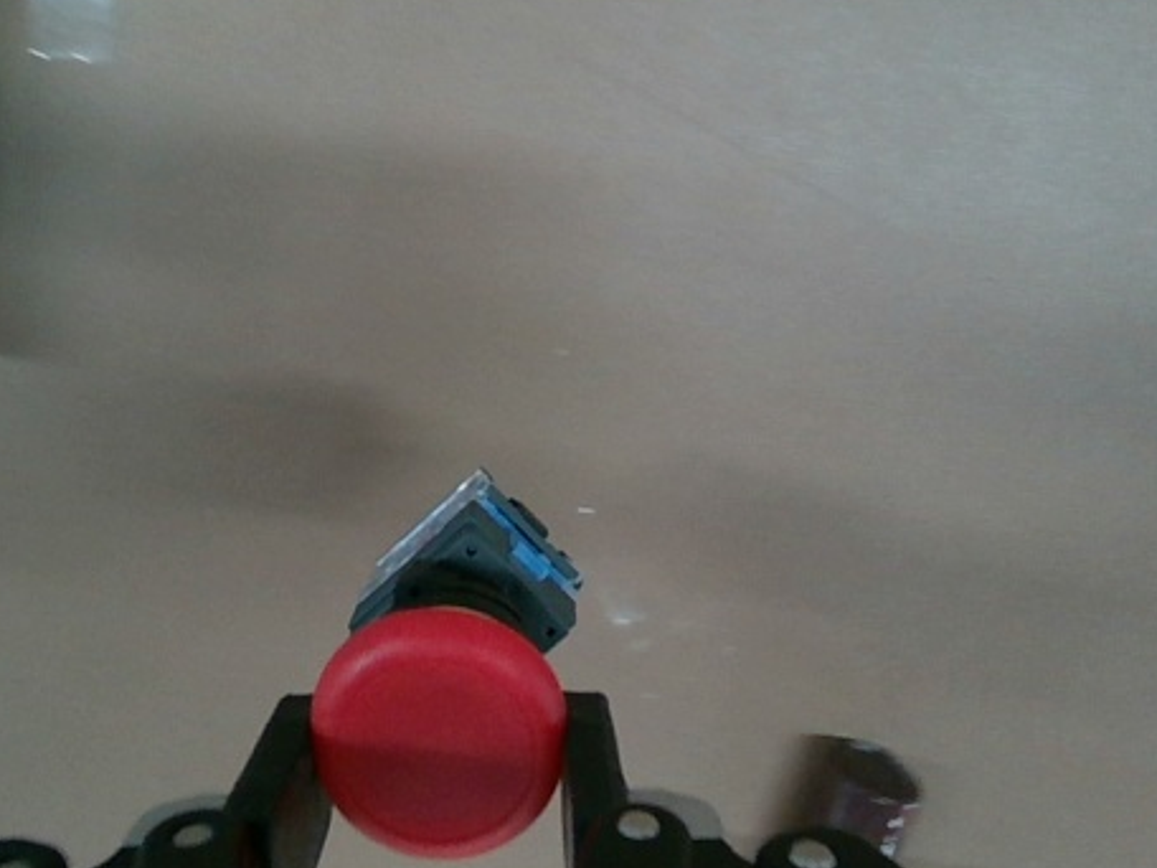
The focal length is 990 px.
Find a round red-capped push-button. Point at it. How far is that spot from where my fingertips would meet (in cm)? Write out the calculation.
Where the fingertips would meet: at (443, 750), depth ≈ 16.4 cm
Round red-capped push-button: at (437, 711), depth ≈ 14.3 cm
Forward = object depth - fingertip depth = 14.3 - 16.4 = -2.1 cm
Right of the fingertips ≈ 0.1 cm
Down from the fingertips ≈ -1.4 cm
Total distance = √(forward² + right² + down²) = √((-2.1)² + 0.1² + (-1.4)²) = 2.5 cm
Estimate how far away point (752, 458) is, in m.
0.304
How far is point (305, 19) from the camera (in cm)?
27.9
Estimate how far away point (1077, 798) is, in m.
0.328
